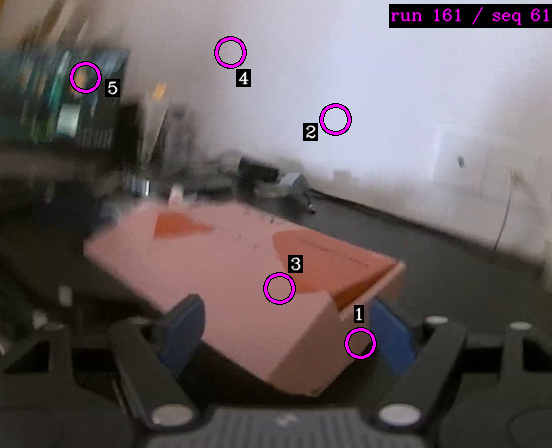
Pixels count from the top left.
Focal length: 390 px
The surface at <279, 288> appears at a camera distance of 200 millimetres.
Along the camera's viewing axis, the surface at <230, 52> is 769 millimetres out.
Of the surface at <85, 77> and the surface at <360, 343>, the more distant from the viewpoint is the surface at <85, 77>.
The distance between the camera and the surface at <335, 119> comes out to 669 millimetres.
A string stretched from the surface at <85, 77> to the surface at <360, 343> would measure 755 millimetres.
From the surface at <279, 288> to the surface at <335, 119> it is 530 millimetres.
